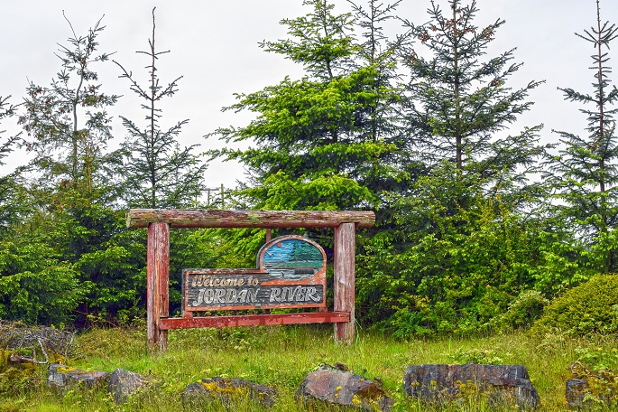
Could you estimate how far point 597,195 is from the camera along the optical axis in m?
12.8

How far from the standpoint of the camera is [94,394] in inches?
365

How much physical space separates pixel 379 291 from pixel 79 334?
7.02 metres

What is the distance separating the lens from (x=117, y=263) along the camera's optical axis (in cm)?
1588

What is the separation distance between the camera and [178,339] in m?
13.1

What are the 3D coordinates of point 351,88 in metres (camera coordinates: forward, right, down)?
(15.45, 1.02, -2.82)

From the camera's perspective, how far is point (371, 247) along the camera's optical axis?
567 inches

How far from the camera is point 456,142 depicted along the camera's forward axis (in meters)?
15.7

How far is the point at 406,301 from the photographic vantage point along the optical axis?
1375cm

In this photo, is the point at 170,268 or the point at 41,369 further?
the point at 170,268

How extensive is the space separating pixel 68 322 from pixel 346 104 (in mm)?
8355

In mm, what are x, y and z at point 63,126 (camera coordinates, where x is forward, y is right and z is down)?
(22986, -8645, -2813)

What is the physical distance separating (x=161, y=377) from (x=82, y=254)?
24.3ft

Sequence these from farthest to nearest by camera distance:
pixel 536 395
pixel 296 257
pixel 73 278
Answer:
pixel 73 278, pixel 296 257, pixel 536 395

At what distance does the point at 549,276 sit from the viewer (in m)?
12.8

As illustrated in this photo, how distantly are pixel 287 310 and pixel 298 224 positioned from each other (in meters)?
3.37

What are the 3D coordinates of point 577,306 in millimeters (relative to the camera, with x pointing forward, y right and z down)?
(10557, 4472, 1673)

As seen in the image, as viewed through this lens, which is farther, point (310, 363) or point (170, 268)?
point (170, 268)

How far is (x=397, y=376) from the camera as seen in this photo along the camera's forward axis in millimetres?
9309

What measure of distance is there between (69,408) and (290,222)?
17.5 feet

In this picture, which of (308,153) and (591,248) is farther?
(308,153)

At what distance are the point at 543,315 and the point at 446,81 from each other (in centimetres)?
705

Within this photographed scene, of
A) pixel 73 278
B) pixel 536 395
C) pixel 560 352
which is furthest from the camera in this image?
pixel 73 278
